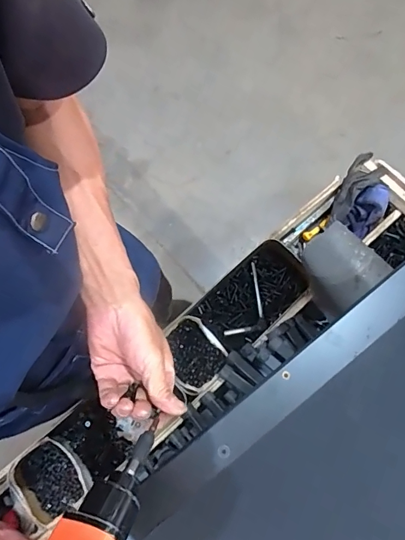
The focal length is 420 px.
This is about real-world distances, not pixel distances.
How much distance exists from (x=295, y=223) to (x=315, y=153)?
83.6cm

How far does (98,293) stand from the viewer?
0.427 metres

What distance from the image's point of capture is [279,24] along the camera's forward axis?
174.4 cm

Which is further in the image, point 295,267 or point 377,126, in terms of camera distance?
point 377,126

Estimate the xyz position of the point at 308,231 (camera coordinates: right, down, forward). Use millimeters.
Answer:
(226, -82, 901)

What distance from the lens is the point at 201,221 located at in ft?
4.962

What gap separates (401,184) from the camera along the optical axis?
89.2 centimetres

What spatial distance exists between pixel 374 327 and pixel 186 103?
140.4 cm

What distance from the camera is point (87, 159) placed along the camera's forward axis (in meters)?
0.427

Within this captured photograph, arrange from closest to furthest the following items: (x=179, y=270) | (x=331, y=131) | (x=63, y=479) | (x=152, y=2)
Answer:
(x=63, y=479) → (x=179, y=270) → (x=331, y=131) → (x=152, y=2)

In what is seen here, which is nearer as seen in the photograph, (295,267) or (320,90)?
(295,267)

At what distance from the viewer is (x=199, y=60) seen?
1717 millimetres

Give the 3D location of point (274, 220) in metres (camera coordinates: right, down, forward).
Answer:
(0.259, -0.179, 1.517)

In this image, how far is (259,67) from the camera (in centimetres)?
166.3

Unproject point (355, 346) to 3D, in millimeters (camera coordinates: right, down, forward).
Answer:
(179, 90, 498)

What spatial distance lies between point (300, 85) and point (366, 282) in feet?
4.410

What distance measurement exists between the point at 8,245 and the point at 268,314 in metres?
0.593

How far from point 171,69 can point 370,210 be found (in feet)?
3.827

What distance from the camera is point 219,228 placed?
1508mm

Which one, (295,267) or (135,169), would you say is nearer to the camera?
(295,267)

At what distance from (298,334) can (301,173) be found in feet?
3.223

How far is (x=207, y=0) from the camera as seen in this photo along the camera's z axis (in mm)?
1785

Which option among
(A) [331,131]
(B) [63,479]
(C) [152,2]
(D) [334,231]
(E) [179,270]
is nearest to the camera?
(D) [334,231]
